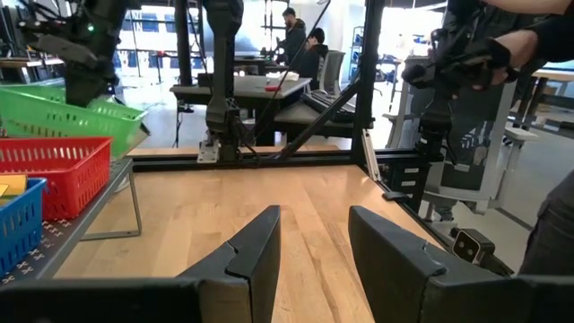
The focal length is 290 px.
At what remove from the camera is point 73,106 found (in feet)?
1.397

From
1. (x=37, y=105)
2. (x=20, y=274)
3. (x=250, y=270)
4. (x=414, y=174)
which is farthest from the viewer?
(x=414, y=174)

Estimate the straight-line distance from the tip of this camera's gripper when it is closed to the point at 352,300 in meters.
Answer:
0.324

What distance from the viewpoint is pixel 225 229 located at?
1.711 ft

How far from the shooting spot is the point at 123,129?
0.445m

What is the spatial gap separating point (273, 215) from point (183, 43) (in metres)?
1.176

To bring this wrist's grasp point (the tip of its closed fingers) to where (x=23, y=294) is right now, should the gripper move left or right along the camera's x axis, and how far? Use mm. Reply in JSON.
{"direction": "left", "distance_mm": 42}

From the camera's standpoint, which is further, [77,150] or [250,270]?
[77,150]

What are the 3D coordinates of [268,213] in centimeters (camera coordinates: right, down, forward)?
(-0.7, 1.6, 9.6)

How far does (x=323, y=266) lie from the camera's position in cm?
44.0

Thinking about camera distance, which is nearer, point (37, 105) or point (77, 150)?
point (77, 150)

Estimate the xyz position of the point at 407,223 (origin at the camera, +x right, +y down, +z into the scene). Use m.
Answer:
(0.228, 0.114, 0.558)

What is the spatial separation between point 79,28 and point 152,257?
35.4 centimetres

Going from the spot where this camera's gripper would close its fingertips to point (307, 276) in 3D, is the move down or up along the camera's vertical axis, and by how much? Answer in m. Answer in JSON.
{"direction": "down", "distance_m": 0.143}

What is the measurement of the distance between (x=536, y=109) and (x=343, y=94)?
3.608m

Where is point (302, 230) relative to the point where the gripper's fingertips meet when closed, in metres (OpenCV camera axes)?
(0.014, 0.099, 0.417)

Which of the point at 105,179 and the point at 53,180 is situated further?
the point at 105,179

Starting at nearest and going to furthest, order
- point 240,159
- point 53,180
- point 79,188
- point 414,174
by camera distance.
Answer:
point 53,180 < point 79,188 < point 240,159 < point 414,174

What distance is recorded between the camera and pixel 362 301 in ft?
1.244

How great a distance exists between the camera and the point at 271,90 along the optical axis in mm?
1159

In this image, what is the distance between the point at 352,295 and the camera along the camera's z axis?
15.28 inches

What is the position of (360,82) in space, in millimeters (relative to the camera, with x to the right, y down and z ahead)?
(183, -211, 749)

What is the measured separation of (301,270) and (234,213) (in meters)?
0.195

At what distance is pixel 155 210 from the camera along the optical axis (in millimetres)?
568

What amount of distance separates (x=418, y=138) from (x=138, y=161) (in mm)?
822

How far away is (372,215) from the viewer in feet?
0.309

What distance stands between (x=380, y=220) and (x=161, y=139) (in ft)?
10.830
